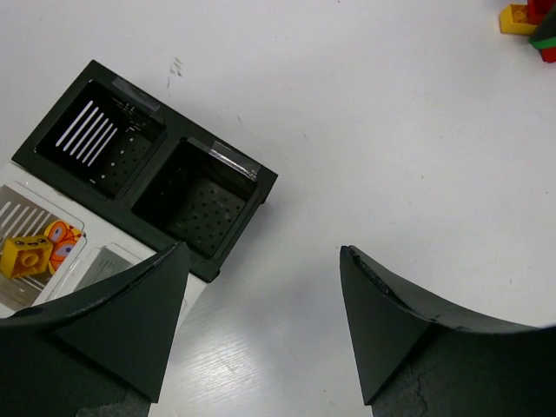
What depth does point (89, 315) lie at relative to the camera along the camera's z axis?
0.242 ft

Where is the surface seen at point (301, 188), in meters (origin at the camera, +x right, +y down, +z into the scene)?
(0.030, -0.028, 0.426)

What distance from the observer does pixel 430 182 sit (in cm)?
44.7

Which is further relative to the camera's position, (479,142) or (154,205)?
(479,142)

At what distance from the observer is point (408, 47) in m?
0.473

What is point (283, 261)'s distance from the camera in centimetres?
41.1

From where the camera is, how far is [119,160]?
1.247ft

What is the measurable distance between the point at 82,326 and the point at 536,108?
23.97 inches

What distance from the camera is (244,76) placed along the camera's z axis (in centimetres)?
43.9

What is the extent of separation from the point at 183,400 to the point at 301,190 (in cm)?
27.6

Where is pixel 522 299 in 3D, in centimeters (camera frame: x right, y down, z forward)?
(32.1, 11.6, 43.9)

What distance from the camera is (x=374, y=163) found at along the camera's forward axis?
0.442 m

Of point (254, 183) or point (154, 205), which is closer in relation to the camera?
point (254, 183)

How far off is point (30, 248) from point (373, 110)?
0.417 metres

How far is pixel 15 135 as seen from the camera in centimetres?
39.5

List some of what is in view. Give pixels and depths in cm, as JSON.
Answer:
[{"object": "yellow lego", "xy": [24, 253], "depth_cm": 30.6}]

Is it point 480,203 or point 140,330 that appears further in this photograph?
point 480,203

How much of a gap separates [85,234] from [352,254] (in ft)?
0.737
